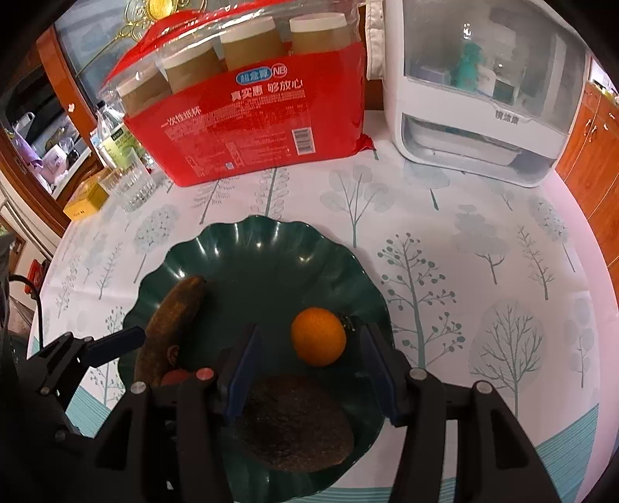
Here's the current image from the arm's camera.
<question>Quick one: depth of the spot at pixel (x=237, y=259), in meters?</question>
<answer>0.207 meters.</answer>
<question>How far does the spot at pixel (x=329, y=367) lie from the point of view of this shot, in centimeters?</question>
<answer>15.2 centimeters.</answer>
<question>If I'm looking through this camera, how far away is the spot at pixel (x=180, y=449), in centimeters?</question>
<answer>4.1 centimeters.</answer>
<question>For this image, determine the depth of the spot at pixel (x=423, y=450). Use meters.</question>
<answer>0.042 meters.</answer>
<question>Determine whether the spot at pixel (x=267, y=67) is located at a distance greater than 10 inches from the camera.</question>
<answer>No.</answer>
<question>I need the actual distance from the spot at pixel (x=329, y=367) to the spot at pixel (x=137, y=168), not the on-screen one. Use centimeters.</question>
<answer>39.4 centimeters.</answer>
